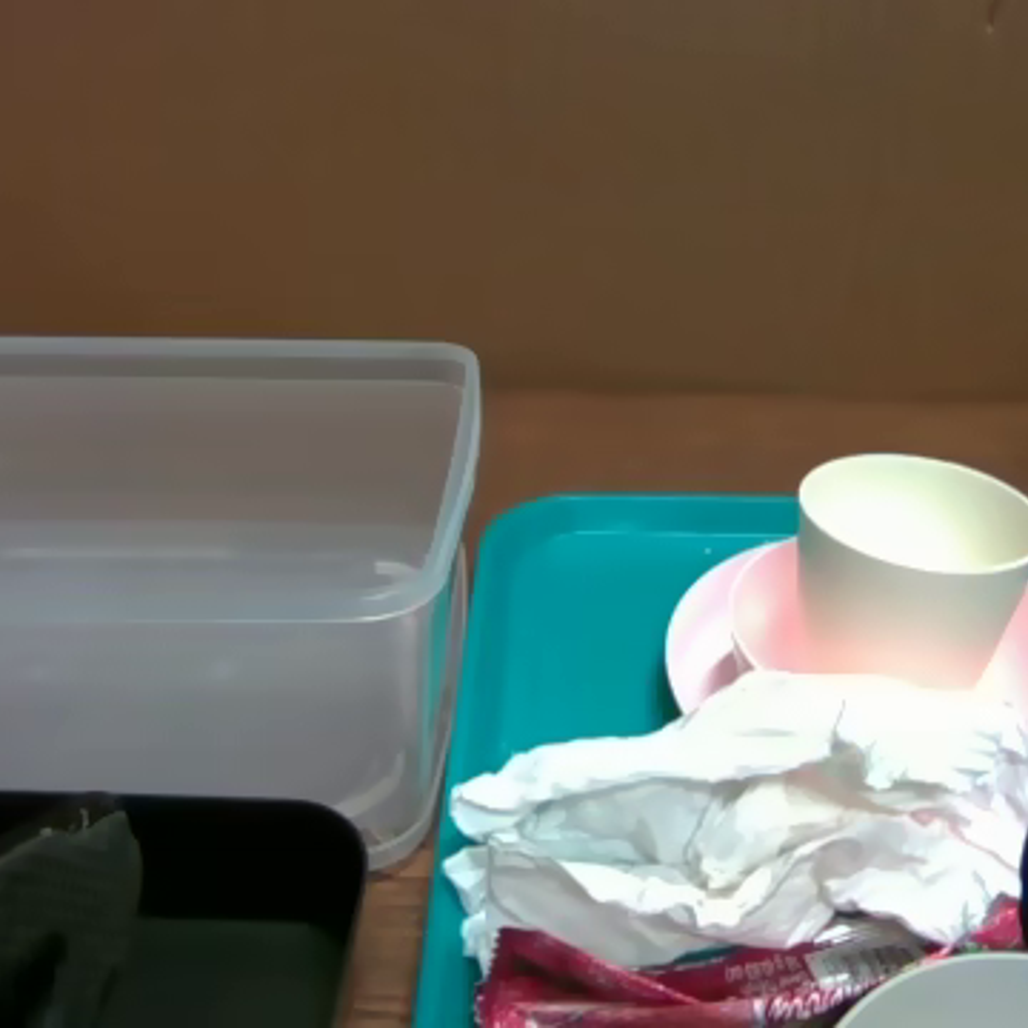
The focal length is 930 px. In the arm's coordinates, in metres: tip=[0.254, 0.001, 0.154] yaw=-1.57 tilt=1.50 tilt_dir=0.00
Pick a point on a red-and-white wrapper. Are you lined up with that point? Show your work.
Red-and-white wrapper: pixel (555, 986)
Going straight down, the gripper lands: below the image
Error right in the image ≈ 0.000 m
Error up in the image ≈ 0.076 m
Image right, in the arm's axes = (cos(yaw), sin(yaw)) = (cos(-1.57), sin(-1.57)) = (0.001, -1.000)
Image up, in the arm's axes = (-sin(yaw), cos(yaw)) = (1.000, 0.001)
Move = error right × image right + error up × image up = 0.000 × (0.001, -1.000) + 0.076 × (1.000, 0.001) = (0.076, 0.000) m
Goal = tip + move = (0.254, 0.001) + (0.076, 0.000) = (0.330, 0.001) m
Distance to move = √(0.076² + 0.000²) = 0.076 m
Lined up (within 0.02 m)? 0.076 ≥ 0.02, so no
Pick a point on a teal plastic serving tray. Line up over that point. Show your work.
Teal plastic serving tray: pixel (592, 558)
Going straight down, the gripper lands: below the image
Error right in the image ≈ 0.011 m
Error up in the image ≈ 0.304 m
Image right, in the arm's axes = (cos(yaw), sin(yaw)) = (cos(-1.57), sin(-1.57)) = (0.001, -1.000)
Image up, in the arm's axes = (-sin(yaw), cos(yaw)) = (1.000, 0.001)
Move = error right × image right + error up × image up = 0.011 × (0.001, -1.000) + 0.304 × (1.000, 0.001) = (0.304, -0.011) m
Goal = tip + move = (0.254, 0.001) + (0.304, -0.011) = (0.558, -0.010) m
Distance to move = √(0.304² + (-0.011)²) = 0.304 m
Lined up to begin with (within 0.02 m)? 0.304 ≥ 0.02, so no
